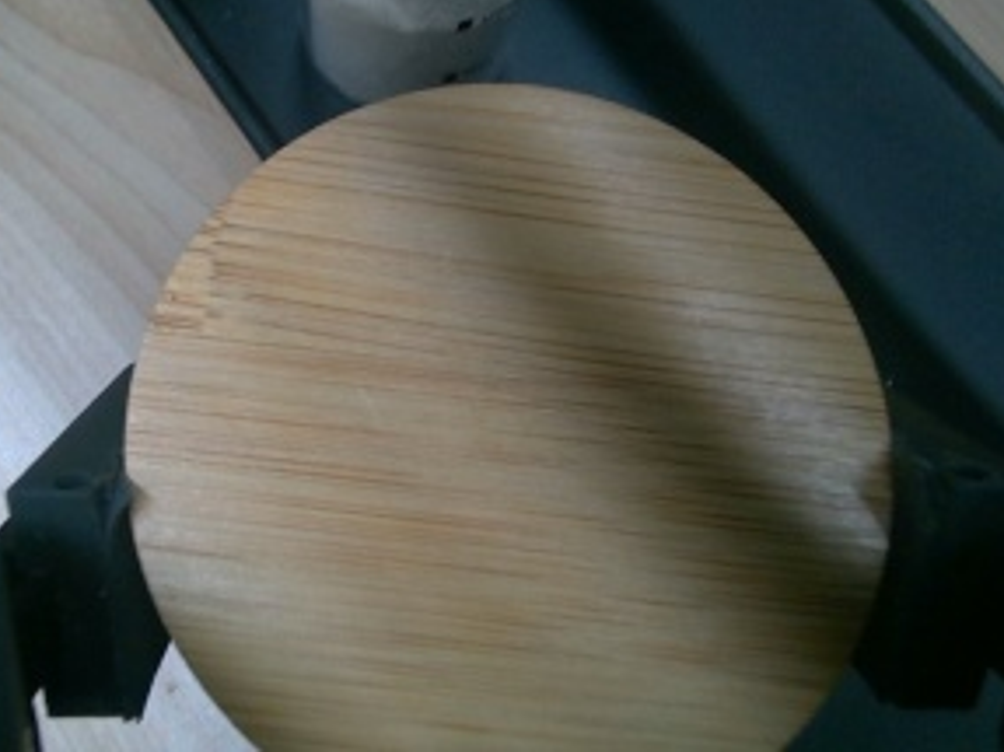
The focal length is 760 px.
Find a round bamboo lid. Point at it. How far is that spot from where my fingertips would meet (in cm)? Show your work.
Where the fingertips would meet: pixel (468, 376), depth ~ 11.2 cm
Round bamboo lid: pixel (508, 421), depth ~ 6.0 cm
Forward = object depth - fingertip depth = 6.0 - 11.2 = -5.2 cm
Right of the fingertips ~ -0.1 cm
Down from the fingertips ~ 0.1 cm
Straight-line distance = sqrt(forward**2 + right**2 + down**2) = sqrt((-5.2)**2 + (-0.1)**2 + 0.1**2) = 5.2 cm
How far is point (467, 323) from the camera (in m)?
0.061
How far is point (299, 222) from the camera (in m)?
0.062
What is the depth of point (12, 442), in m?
0.197
